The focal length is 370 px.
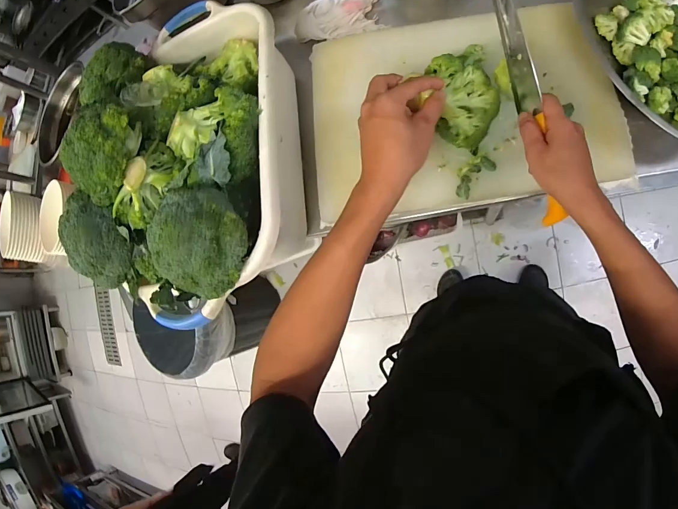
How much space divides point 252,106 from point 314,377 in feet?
1.008

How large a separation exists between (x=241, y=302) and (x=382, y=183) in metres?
1.036

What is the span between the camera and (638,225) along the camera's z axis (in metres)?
1.046

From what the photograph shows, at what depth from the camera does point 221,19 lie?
17.80 inches

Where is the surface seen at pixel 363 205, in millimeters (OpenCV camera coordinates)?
(23, -46, 343)

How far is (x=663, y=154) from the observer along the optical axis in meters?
0.396

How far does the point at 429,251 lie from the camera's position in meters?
1.345

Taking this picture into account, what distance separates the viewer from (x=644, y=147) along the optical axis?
1.322 ft

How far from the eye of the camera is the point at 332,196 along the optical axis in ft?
1.750

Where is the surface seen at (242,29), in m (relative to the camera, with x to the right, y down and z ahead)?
(-0.165, -0.323, 0.465)

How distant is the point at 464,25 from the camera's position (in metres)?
0.492

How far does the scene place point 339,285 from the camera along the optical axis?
348 mm

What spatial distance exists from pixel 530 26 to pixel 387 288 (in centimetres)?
111.1

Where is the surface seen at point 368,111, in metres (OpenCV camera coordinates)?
(0.025, -0.139, 0.341)

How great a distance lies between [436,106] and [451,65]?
0.094m

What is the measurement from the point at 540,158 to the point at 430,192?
18.7 centimetres

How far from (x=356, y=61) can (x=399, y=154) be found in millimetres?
274

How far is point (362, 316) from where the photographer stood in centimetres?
146.6
